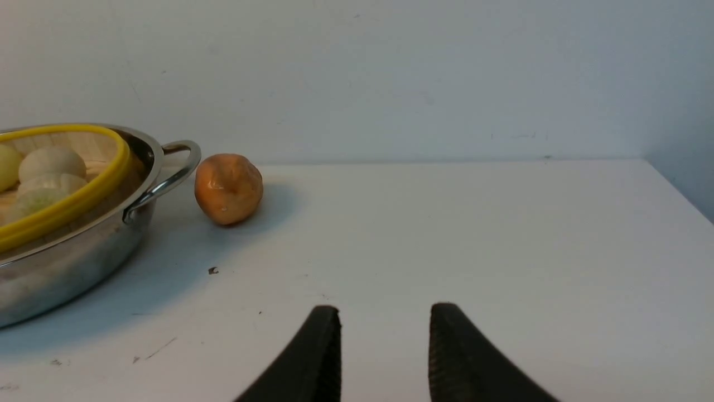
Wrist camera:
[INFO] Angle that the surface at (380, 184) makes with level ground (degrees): 0 degrees
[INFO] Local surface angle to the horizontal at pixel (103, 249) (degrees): 68 degrees
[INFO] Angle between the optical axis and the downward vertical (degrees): 60 degrees
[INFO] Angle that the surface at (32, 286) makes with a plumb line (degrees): 20 degrees
